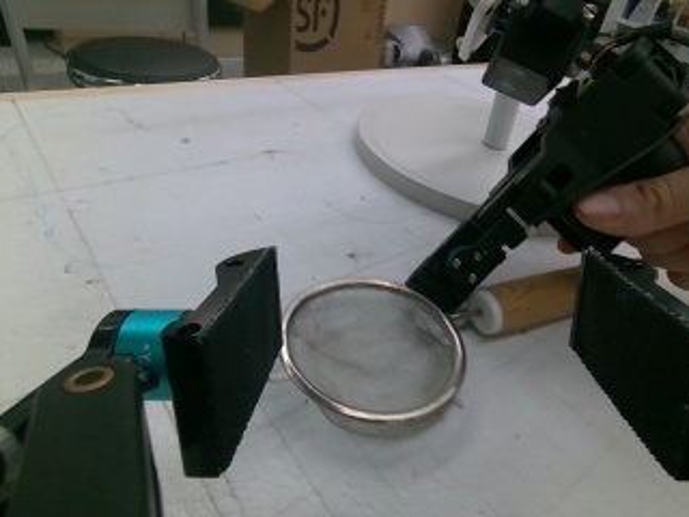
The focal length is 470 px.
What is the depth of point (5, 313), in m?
0.174
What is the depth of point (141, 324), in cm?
7.8
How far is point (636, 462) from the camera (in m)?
0.168
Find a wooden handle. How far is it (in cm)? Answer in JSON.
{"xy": [515, 306], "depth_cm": 20.4}
